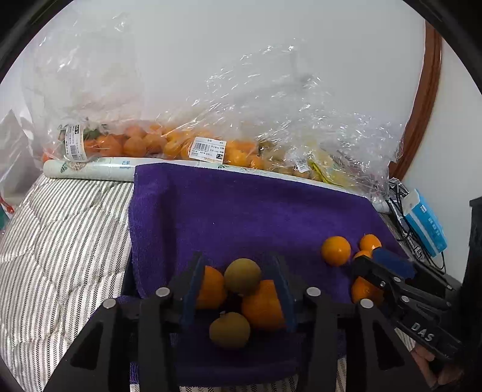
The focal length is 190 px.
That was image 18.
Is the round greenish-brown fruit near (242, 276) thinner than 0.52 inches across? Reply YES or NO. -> NO
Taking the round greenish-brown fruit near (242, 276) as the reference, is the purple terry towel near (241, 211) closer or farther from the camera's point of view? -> farther
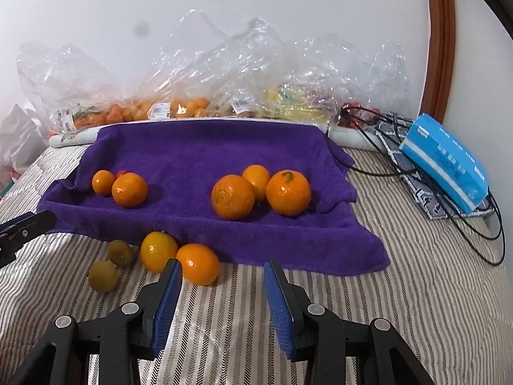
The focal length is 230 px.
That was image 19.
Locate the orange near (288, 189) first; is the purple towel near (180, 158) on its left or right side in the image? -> left
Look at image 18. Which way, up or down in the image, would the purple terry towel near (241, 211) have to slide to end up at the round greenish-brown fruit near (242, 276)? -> down
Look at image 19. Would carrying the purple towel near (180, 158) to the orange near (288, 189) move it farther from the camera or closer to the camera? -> closer
